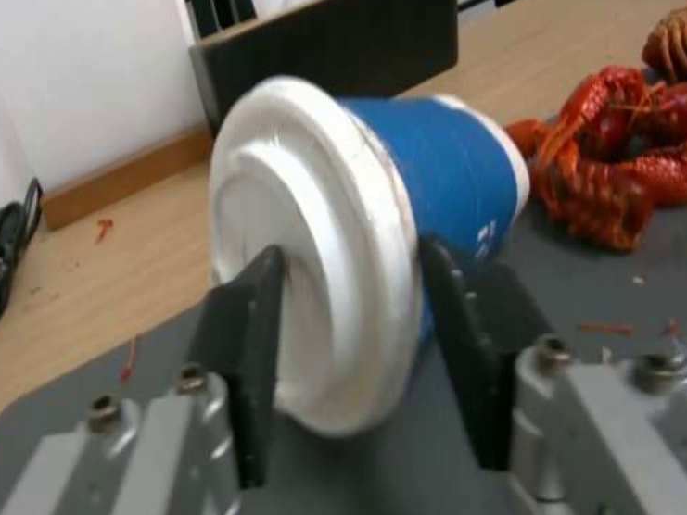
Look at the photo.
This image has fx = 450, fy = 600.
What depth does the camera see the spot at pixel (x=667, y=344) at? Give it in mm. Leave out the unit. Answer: 161
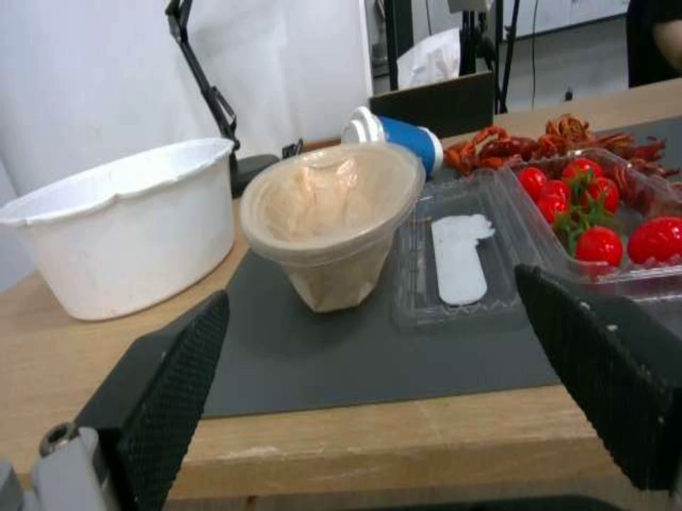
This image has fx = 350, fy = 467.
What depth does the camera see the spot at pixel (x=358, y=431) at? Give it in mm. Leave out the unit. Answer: 186
